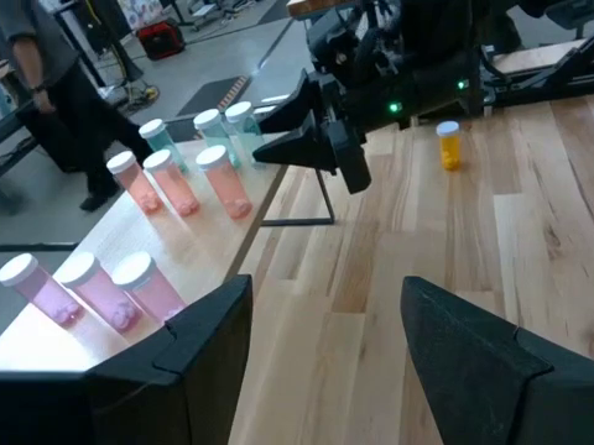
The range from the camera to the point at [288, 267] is 19 inches.
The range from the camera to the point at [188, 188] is 15 inches.
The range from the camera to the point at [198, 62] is 171 inches.
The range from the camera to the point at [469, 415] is 3 inches.
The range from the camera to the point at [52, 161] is 138 inches.
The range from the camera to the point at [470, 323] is 3 inches.
